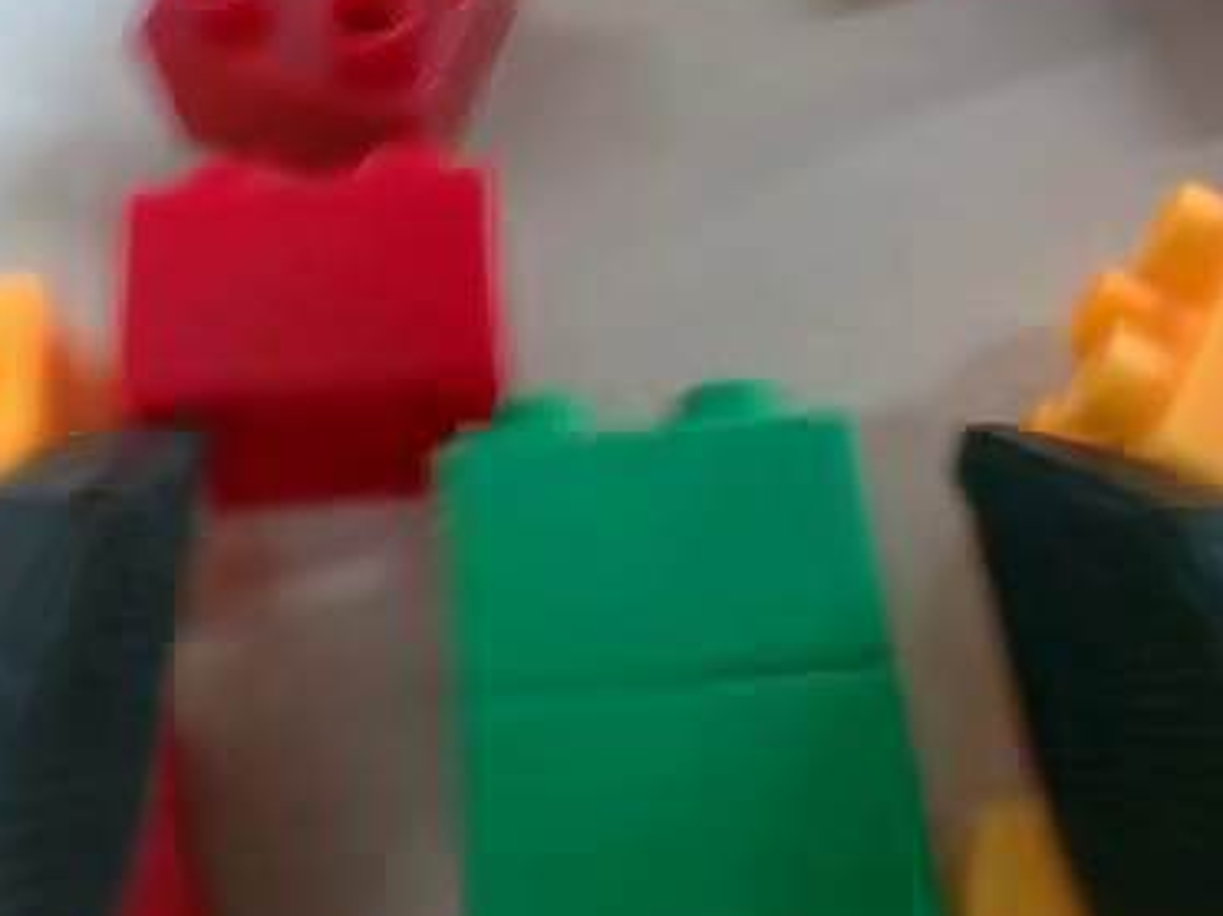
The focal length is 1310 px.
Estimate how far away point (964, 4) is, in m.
0.137
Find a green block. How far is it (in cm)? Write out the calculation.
Position in the image: (647, 825)
Edges: (468, 847), (921, 809)
Size in the image = √((921 − 468)² + (847 − 809)²) = 455 px
Physical size ≈ 3.0 cm
Distance from the camera = focal length × physical size ÷ size in the image = 1310 × 3.0 ÷ 455 = 8.6 cm
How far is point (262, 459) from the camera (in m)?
0.109
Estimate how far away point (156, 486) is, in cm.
8.6
